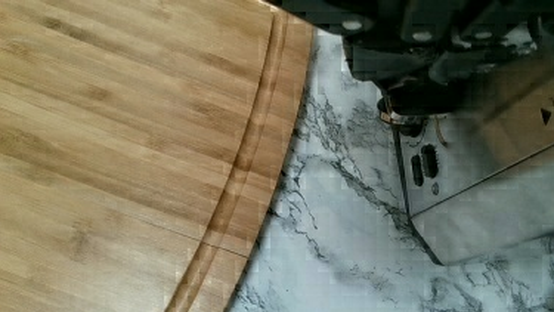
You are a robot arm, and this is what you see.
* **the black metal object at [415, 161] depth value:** 236 mm
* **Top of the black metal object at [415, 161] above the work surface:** 50 mm
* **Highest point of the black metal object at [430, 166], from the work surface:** 67 mm
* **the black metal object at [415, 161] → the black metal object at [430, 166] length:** 17 mm
